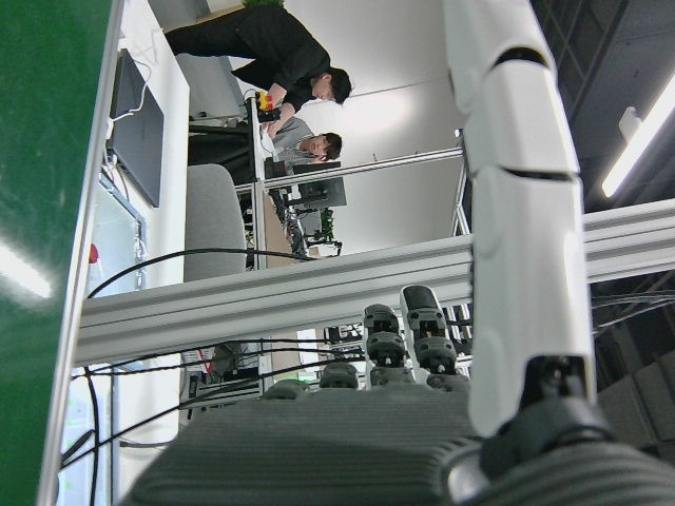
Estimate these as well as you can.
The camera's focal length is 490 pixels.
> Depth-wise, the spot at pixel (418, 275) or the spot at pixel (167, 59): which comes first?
The spot at pixel (418, 275).
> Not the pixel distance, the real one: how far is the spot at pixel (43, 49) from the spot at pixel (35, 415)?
25.5 cm.
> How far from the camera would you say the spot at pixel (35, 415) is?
28.0 cm.
